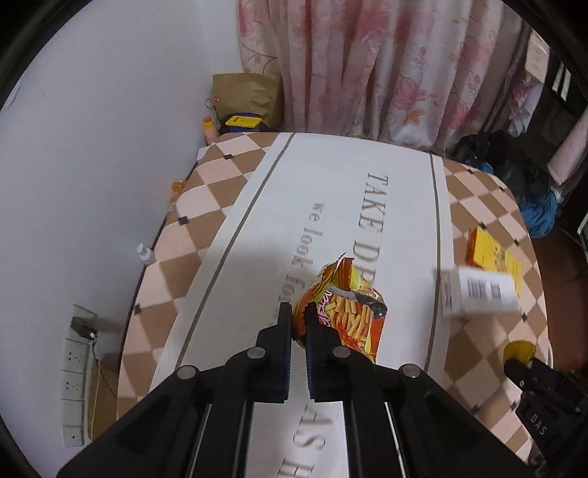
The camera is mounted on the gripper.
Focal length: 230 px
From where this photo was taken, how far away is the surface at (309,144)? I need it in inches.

It's 12.0 in away.

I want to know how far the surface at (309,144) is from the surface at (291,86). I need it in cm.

47.4 cm or so.

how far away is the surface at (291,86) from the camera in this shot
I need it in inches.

Approximately 23.3 in.

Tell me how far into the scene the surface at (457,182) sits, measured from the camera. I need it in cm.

Maybe 26.9 cm.

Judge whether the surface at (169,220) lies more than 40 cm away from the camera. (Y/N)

N

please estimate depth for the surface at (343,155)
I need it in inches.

11.5 in from the camera.

